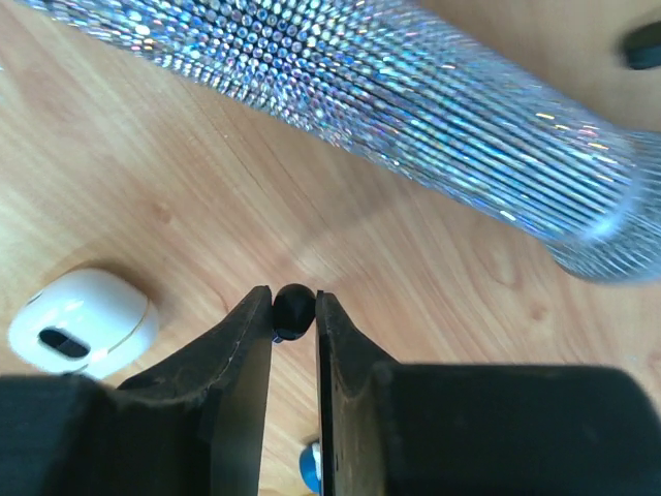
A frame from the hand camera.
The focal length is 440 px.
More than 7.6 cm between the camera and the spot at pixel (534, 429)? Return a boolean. False
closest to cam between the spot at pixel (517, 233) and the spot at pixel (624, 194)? The spot at pixel (624, 194)
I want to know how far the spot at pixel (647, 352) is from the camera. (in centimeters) 26.0 cm
